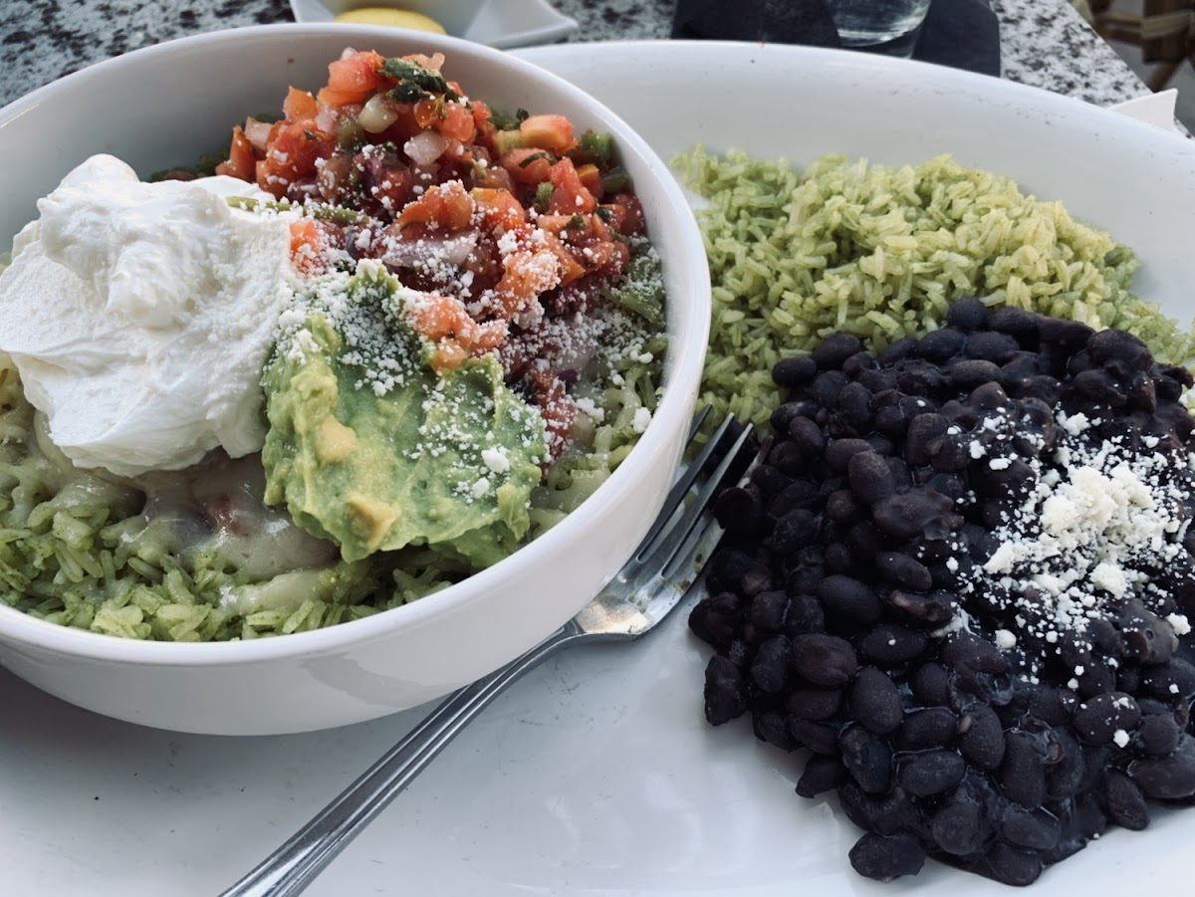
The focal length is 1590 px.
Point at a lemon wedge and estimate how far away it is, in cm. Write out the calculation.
Pixel: (390, 18)
Opposite edges: (337, 14), (443, 26)
Apparent size = √((443 - 337)² + (26 - 14)²) = 107 px
Physical size ≈ 3.6 cm
Distance from the camera = focal length × physical size / apparent size = 1590 × 3.6 / 107 = 53.5 cm
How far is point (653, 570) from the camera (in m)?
0.40
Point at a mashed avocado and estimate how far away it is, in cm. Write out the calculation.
Pixel: (398, 446)
Opposite edges: (264, 378), (527, 508)
Apparent size = √((527 - 264)² + (508 - 378)²) = 293 px
Physical size ≈ 6.0 cm
Distance from the camera = focal length × physical size / apparent size = 1590 × 6.0 / 293 = 32.6 cm
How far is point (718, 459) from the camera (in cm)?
41.8
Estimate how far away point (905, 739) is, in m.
0.36
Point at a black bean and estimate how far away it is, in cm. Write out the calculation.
Pixel: (913, 514)
Opposite edges: (871, 518), (952, 510)
Apparent size = √((952 - 871)² + (518 - 510)²) = 81 px
Physical size ≈ 1.9 cm
Distance from the camera = focal length × physical size / apparent size = 1590 × 1.9 / 81 = 37.3 cm
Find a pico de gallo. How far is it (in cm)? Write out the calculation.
Pixel: (460, 215)
Opposite edges: (285, 104), (657, 330)
Apparent size = √((657 - 285)² + (330 - 104)²) = 435 px
Physical size ≈ 10.1 cm
Distance from the camera = focal length × physical size / apparent size = 1590 × 10.1 / 435 = 36.9 cm
